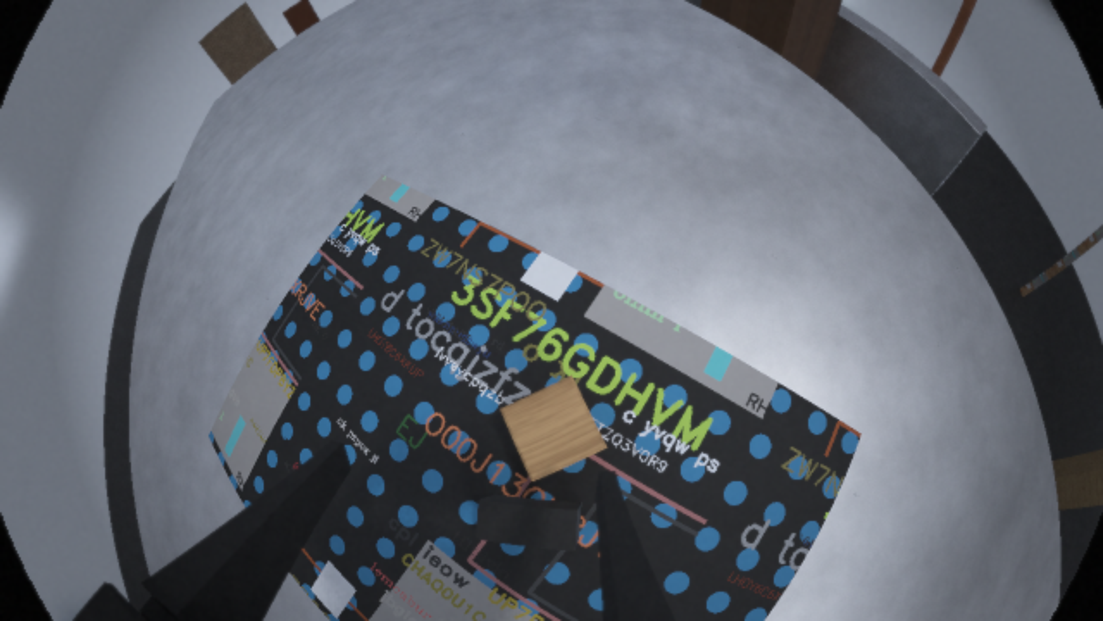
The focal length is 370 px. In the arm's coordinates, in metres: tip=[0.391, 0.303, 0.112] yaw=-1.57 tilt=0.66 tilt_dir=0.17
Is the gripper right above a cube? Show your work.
Cube: at (552, 428)
Going straight down, the gripper lands at: (527, 465)
Error right in the image: about 0.019 m
Error up in the image: about 0.019 m
Image right, in the arm's axes = (cos(yaw), sin(yaw)) = (cos(-1.57), sin(-1.57)) = (0.001, -1.000)
Image up, in the arm's axes = (-sin(yaw), cos(yaw)) = (1.000, 0.001)
Move = error right * image right + error up * image up = 0.019 * (0.001, -1.000) + 0.019 * (1.000, 0.001) = (0.019, -0.019) m
Target = tip + move = (0.391, 0.303) + (0.019, -0.019) = (0.410, 0.284) m
Distance to move = sqrt(0.019^2 + (-0.019)^2) = 0.027 m
Lined up (within 0.02 m)? 0.027 >= 0.02, so no
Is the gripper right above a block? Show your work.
Block: at (529, 521)
Going straight down, the gripper lands at: (527, 465)
Error right in the image: about 0.008 m
Error up in the image: about -0.027 m
Image right, in the arm's axes = (cos(yaw), sin(yaw)) = (cos(-1.57), sin(-1.57)) = (0.001, -1.000)
Image up, in the arm's axes = (-sin(yaw), cos(yaw)) = (1.000, 0.001)
Move = error right * image right + error up * image up = 0.008 * (0.001, -1.000) + (-0.027) * (1.000, 0.001) = (-0.027, -0.008) m
Target = tip + move = (0.391, 0.303) + (-0.027, -0.008) = (0.364, 0.295) m
Distance to move = sqrt((-0.027)^2 + (-0.008)^2) = 0.028 m
Lined up (within 0.02 m)? 0.028 >= 0.02, so no
